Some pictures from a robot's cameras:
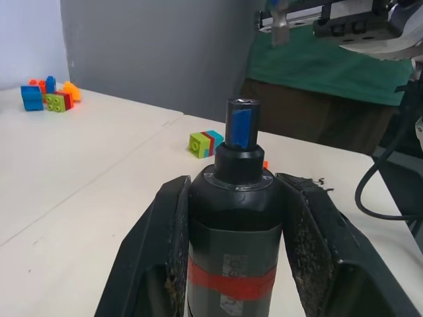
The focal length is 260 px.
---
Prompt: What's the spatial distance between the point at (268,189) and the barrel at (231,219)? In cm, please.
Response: 1.6

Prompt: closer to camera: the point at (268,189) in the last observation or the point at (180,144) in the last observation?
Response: point at (268,189) in the last observation

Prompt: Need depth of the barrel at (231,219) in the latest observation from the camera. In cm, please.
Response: 8.1

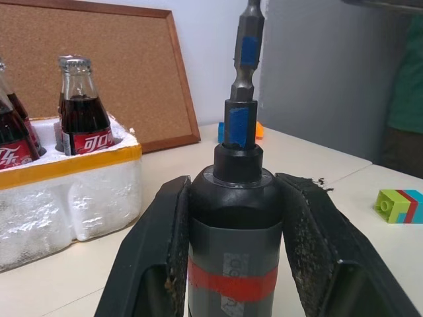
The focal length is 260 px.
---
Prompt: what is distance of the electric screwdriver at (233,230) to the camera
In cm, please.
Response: 8.2

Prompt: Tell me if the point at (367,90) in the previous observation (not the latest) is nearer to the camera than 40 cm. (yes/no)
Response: No.

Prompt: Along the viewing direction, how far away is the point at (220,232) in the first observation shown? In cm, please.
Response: 8.2

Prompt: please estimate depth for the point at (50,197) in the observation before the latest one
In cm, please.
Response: 29.7

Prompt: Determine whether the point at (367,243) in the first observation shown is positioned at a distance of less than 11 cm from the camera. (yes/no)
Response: Yes.

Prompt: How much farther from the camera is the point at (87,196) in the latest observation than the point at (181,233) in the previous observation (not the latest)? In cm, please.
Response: 18.6

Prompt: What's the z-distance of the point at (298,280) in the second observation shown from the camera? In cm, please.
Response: 7.8

